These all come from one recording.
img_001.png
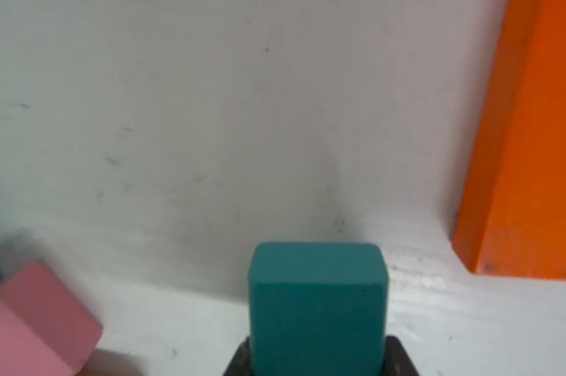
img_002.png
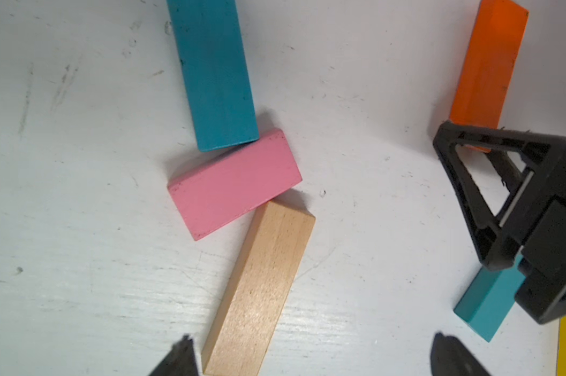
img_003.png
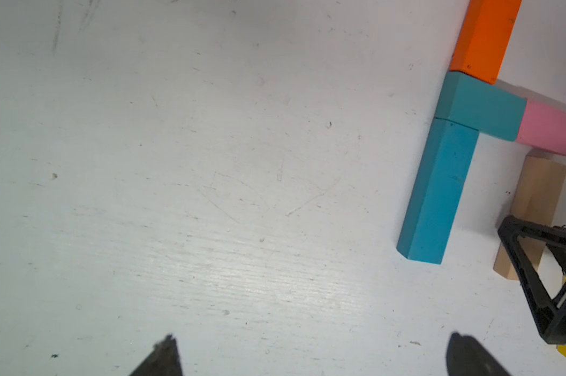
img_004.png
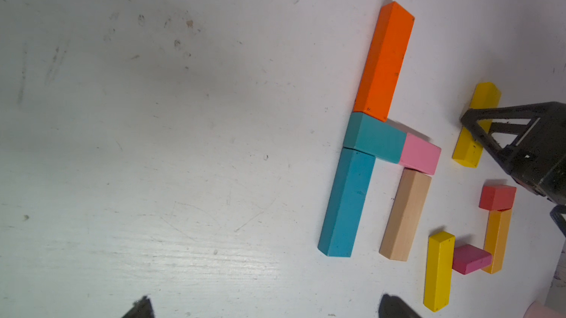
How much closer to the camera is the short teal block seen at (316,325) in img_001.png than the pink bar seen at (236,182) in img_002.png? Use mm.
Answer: 98 mm.
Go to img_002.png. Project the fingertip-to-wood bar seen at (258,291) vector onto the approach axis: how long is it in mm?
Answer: 72 mm.
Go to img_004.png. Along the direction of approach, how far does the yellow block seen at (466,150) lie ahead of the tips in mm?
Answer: 210 mm.
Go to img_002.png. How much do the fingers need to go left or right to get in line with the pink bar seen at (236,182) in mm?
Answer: Left by 41 mm.
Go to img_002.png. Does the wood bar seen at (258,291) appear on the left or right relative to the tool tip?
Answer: Left.
